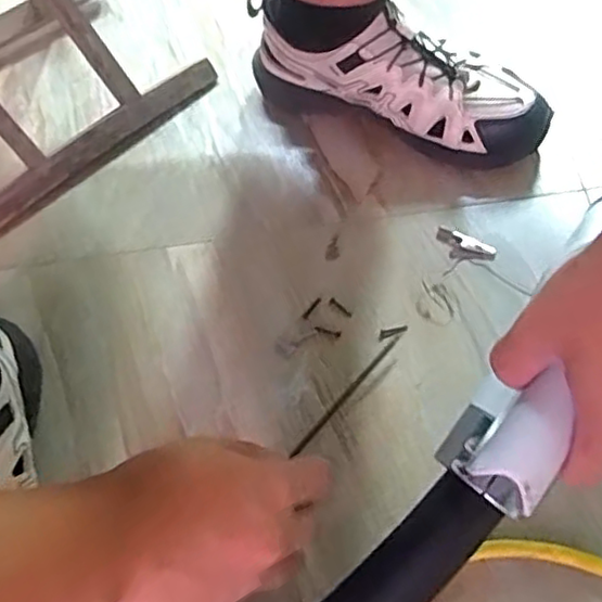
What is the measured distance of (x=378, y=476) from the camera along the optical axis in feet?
1.560

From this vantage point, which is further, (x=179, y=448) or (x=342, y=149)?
(x=342, y=149)

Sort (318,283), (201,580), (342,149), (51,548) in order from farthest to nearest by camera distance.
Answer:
1. (342,149)
2. (318,283)
3. (201,580)
4. (51,548)

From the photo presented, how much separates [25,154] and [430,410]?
40.9 centimetres

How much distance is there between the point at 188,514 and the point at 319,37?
1.274 feet

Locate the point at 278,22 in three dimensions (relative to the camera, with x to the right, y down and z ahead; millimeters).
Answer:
(-20, -236, 577)

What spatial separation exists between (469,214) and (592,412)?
310mm

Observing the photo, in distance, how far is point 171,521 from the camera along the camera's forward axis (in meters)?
0.334

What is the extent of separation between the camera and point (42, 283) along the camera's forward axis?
0.600 metres

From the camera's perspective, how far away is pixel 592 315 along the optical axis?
282mm

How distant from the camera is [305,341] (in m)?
0.534

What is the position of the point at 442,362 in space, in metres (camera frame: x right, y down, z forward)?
(0.102, 0.044, 0.508)

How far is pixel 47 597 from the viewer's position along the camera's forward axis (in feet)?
0.953

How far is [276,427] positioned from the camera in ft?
1.658

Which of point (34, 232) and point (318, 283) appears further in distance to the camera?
point (34, 232)

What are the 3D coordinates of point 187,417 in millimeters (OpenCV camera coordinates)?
(-79, 80, 520)

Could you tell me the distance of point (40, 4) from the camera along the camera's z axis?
2.439 ft

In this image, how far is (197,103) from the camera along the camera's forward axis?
680mm

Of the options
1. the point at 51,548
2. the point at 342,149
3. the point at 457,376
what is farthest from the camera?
the point at 342,149

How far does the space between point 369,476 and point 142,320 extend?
8.49 inches

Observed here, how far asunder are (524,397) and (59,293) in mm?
405

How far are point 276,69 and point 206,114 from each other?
9.7cm
